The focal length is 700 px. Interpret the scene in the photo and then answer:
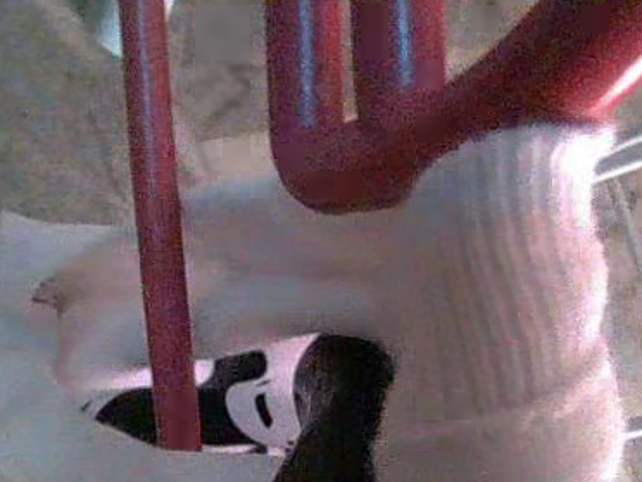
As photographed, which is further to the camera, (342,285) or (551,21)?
(342,285)

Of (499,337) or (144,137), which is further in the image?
(144,137)

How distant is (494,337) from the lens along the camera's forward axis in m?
0.06

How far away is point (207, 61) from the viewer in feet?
2.91

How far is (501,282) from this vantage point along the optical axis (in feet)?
0.20

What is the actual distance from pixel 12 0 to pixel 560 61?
0.84 m

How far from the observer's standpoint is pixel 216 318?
114 mm

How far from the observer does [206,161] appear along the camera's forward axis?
0.85 metres

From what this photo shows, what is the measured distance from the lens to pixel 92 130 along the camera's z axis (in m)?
0.80

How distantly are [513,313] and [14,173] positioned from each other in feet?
2.52

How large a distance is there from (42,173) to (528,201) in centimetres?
76.9

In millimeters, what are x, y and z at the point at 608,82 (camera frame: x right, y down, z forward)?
(25, -14, 60)

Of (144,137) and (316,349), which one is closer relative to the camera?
(316,349)

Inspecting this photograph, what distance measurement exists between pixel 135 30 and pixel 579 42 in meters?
0.09

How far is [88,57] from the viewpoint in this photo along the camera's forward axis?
81.5cm

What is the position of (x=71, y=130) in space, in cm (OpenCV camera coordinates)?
(-26.8, -11.7, 78.6)

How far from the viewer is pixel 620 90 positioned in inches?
2.40

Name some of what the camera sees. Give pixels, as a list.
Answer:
- white garment (497, 415)
